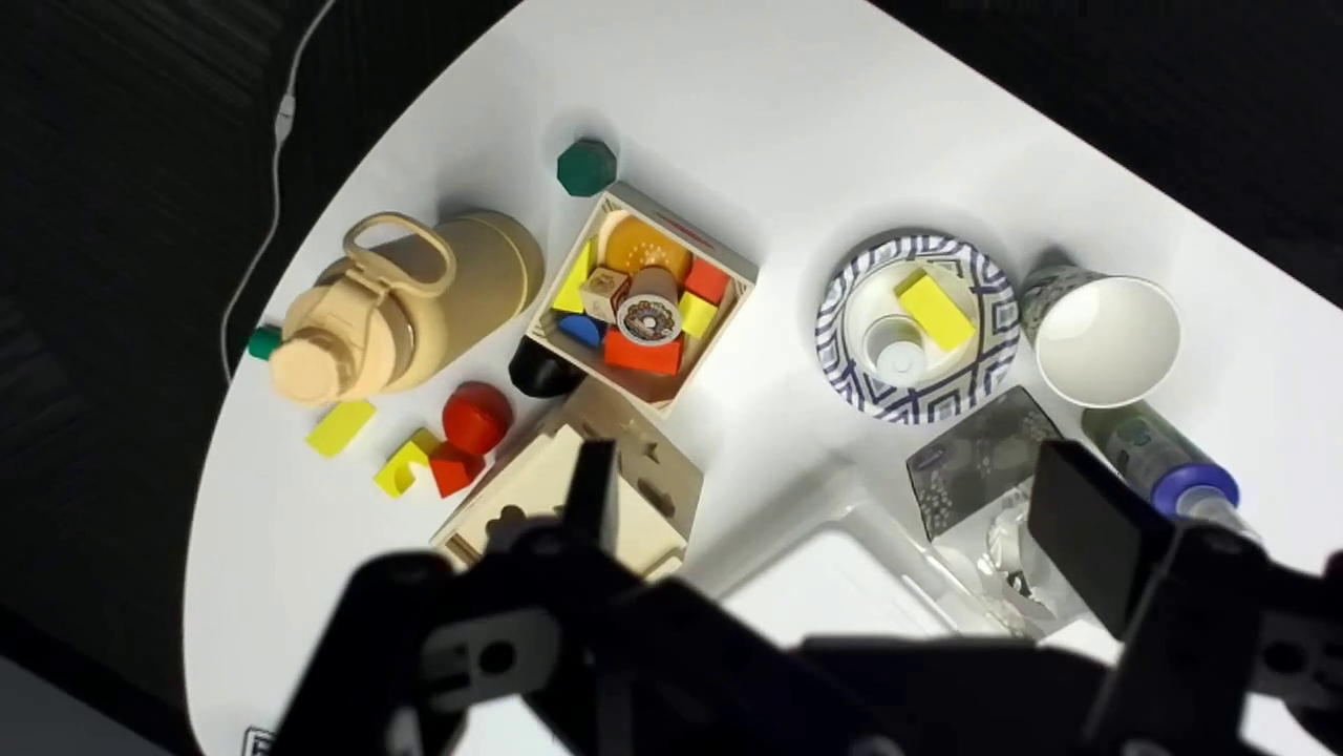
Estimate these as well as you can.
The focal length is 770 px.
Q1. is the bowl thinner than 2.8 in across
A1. No.

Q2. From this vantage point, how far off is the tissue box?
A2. Around 23.3 in.

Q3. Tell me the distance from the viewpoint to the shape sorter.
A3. Around 21.2 in.

